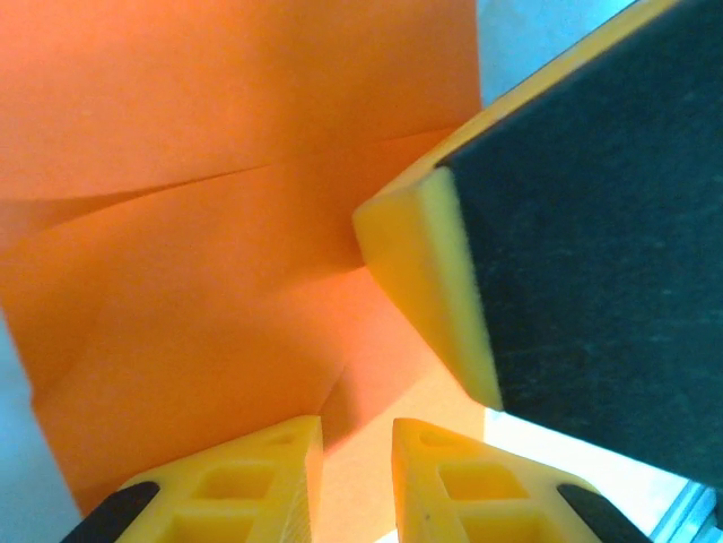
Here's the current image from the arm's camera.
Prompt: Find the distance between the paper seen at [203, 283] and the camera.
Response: 0.077 m

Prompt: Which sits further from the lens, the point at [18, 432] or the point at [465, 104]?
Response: the point at [465, 104]

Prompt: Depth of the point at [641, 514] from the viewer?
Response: 0.205 m

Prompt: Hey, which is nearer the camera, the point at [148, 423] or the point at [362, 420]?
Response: the point at [148, 423]

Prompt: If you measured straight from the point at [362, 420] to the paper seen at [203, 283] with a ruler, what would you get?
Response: 0.049 m

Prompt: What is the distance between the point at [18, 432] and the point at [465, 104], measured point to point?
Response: 0.104 m

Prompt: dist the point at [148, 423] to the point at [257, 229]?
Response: 0.039 m

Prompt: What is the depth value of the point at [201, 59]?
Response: 0.069 m

